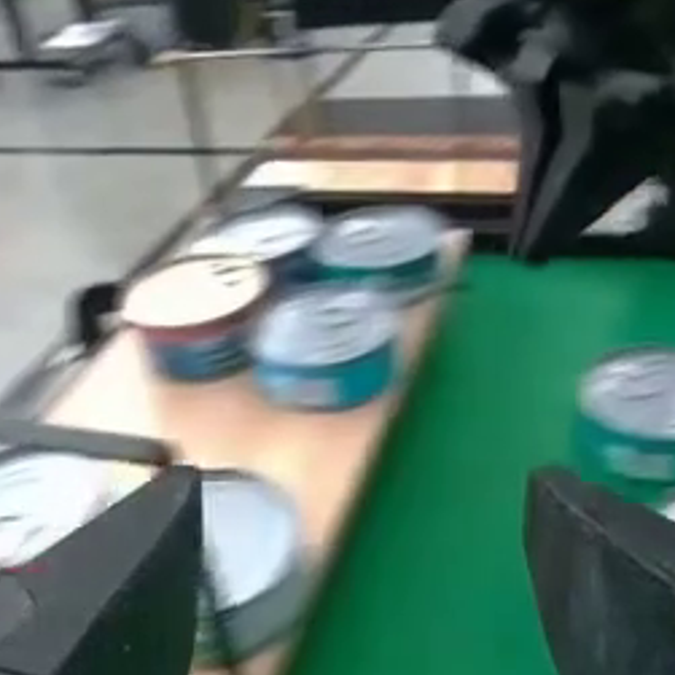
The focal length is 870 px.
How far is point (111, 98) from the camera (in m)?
4.025
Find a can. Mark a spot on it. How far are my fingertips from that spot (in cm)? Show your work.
Where the fingertips would meet: at (368, 501), depth ≈ 11.0 cm
Can: at (324, 345), depth ≈ 47.5 cm
Forward = object depth − fingertip depth = 47.5 − 11.0 = 36.5 cm
Right of the fingertips ≈ 1.0 cm
Down from the fingertips ≈ -2.1 cm
Straight-line distance = √(forward² + right² + down²) = √(36.5² + 1.0² + (-2.1)²) = 36.6 cm
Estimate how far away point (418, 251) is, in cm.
54.4
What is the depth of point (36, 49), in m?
4.593
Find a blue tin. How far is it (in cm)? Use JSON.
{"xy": [377, 248], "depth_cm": 55.6}
